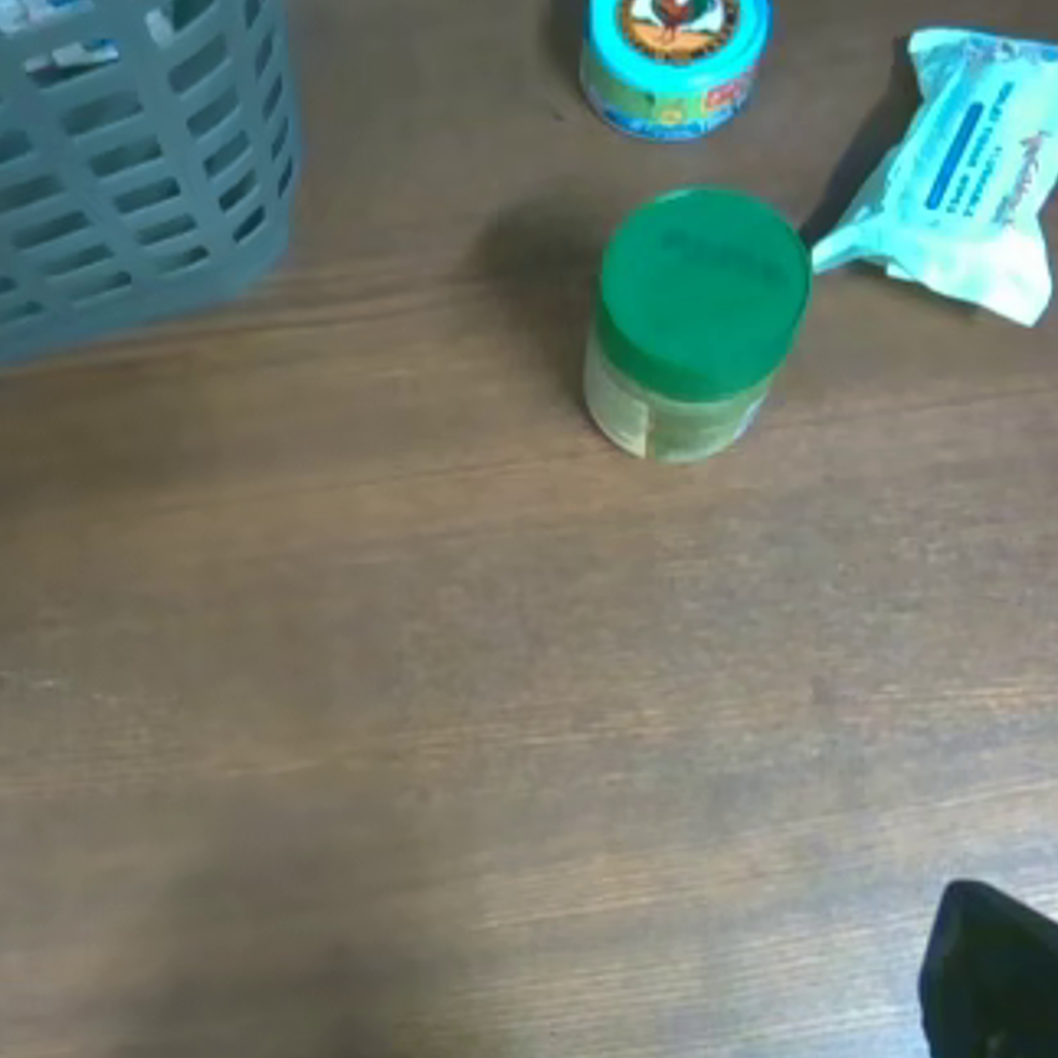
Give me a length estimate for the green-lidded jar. Around 9.5 cm.
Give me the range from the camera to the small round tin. Around 42.8 cm.
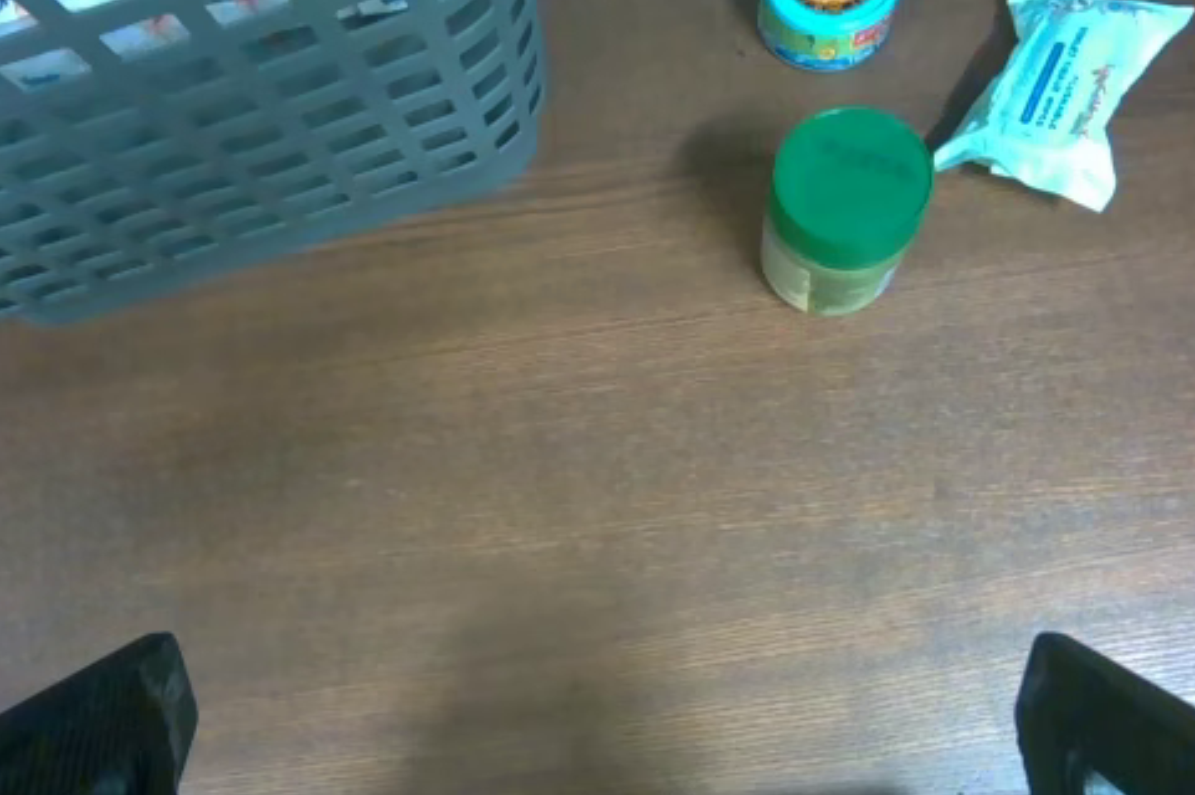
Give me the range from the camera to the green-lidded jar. Around 33.7 cm.
